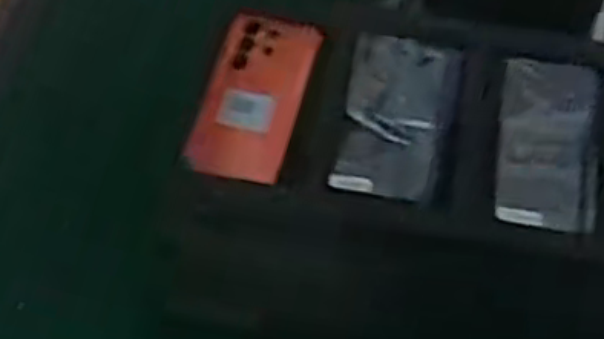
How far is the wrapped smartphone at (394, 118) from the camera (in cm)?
77.9
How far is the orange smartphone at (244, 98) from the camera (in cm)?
80.3
